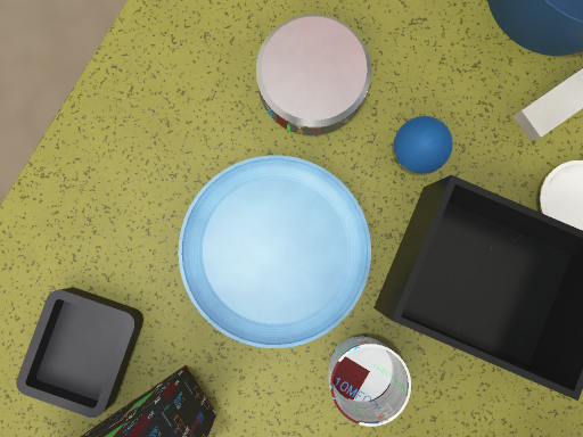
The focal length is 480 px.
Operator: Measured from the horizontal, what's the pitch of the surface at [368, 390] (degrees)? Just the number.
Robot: 0
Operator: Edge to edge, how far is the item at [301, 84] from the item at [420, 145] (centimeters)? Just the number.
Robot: 3.4
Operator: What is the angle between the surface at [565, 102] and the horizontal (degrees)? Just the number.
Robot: 0
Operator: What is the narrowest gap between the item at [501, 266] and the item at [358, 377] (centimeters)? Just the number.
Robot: 1.9
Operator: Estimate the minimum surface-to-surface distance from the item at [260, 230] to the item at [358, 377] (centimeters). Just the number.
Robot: 1.3
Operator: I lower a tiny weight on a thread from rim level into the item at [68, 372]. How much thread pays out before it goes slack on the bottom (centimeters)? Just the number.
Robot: 1.5
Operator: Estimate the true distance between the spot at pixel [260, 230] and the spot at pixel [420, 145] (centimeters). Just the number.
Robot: 13.5
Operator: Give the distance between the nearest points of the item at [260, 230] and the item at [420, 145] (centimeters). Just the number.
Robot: 4.2
